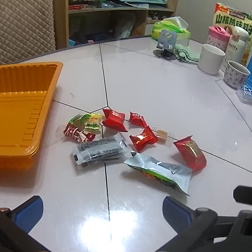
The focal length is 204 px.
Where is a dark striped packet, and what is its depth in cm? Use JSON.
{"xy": [98, 151], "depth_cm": 31.9}
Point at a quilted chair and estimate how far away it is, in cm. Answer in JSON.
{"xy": [17, 25], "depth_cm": 92.3}
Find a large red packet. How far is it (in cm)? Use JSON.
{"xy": [190, 152], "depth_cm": 31.9}
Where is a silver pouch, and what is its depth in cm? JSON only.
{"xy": [159, 173], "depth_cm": 29.3}
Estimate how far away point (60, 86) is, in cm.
47.7
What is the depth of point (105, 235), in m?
0.26
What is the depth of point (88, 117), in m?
0.37
